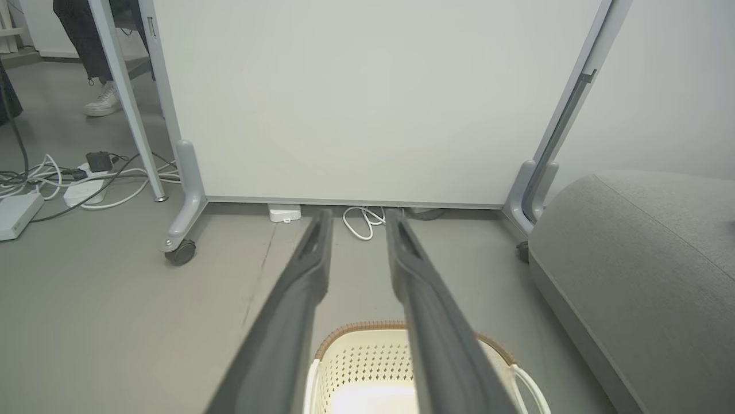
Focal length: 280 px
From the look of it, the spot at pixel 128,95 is 716 millimeters from the camera.
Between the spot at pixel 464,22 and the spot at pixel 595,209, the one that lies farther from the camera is the spot at pixel 464,22.
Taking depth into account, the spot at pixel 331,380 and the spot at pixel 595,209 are 560 millimeters apart.
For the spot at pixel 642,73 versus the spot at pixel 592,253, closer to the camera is the spot at pixel 592,253.
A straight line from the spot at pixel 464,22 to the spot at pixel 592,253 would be 535 millimeters long.
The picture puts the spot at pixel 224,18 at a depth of 557 millimeters.
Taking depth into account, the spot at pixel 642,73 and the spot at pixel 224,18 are 1018 millimeters apart.
